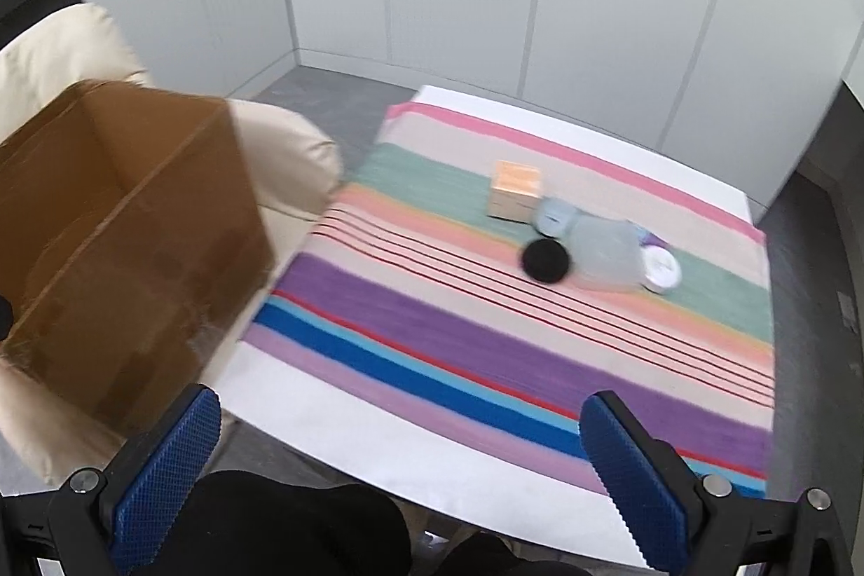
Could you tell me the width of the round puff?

5.2 cm

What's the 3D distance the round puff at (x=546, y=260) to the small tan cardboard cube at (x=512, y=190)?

8.2 cm

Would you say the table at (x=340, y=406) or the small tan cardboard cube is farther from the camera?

The small tan cardboard cube

